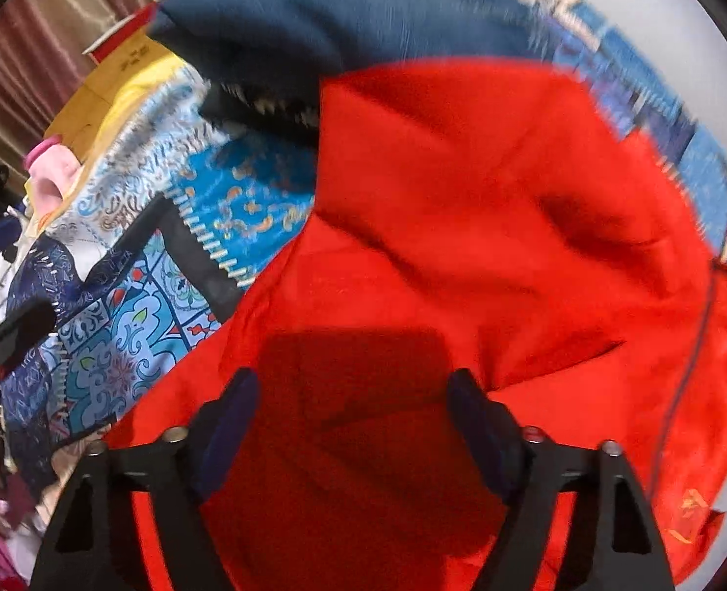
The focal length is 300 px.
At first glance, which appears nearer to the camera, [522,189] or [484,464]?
[484,464]

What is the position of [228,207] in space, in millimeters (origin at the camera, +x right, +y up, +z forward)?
(-97, 64, 196)

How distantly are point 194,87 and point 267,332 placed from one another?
247 mm

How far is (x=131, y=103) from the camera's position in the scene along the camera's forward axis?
0.562 ft

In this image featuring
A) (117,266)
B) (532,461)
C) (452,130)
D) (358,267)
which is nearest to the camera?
(532,461)

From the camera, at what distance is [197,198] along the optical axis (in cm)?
19.4

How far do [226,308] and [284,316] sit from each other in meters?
0.081

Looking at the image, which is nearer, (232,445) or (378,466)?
(232,445)

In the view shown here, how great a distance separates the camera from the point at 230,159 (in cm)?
20.1

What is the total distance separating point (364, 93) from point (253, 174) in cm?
13.1

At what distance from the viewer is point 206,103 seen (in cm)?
20.5

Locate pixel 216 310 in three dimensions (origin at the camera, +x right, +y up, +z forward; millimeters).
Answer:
(-100, -10, 188)

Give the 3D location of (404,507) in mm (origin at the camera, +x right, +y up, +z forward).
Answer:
(17, -83, 96)

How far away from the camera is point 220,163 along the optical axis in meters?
0.199

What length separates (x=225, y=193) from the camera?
196 mm

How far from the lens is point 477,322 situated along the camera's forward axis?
0.127 metres

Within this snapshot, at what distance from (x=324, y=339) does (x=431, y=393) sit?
50 millimetres

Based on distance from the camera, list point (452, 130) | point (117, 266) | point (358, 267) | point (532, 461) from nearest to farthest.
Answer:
point (532, 461) → point (452, 130) → point (358, 267) → point (117, 266)

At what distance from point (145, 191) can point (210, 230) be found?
0.084m

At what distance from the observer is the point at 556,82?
75 mm

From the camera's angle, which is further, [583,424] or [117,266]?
[117,266]

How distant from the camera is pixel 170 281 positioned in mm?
194

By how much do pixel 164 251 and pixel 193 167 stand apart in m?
0.070
